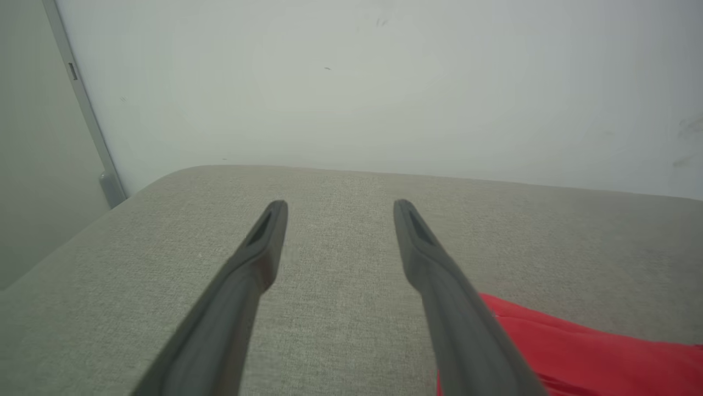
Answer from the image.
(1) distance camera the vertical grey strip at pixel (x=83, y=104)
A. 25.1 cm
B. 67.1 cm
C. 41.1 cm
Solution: B.
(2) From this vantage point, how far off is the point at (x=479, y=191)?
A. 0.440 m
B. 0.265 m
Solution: A.
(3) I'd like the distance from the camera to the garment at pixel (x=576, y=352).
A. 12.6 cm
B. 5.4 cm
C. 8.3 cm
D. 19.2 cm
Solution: D.
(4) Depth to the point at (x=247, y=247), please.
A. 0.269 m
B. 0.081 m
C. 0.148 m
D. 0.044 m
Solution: B.
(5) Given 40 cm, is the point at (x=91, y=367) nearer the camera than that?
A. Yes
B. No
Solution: A.
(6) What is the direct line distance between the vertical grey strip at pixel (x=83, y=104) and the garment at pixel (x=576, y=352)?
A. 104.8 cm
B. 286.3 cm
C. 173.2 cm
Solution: A.
